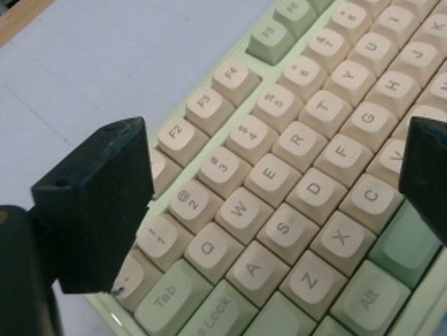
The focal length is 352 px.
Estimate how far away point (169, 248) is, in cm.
13.6
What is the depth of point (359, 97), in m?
0.151
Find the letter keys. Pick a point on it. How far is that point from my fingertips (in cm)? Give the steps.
Where the fingertips would meet: pixel (274, 146), depth ~ 10.8 cm
Letter keys: pixel (295, 141), depth ~ 14.6 cm
Forward = object depth - fingertip depth = 14.6 - 10.8 = 3.8 cm
Right of the fingertips ~ 1.1 cm
Down from the fingertips ~ -0.4 cm
Distance = sqrt(forward**2 + right**2 + down**2) = sqrt(3.8**2 + 1.1**2 + (-0.4)**2) = 4.0 cm
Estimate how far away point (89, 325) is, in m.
0.165
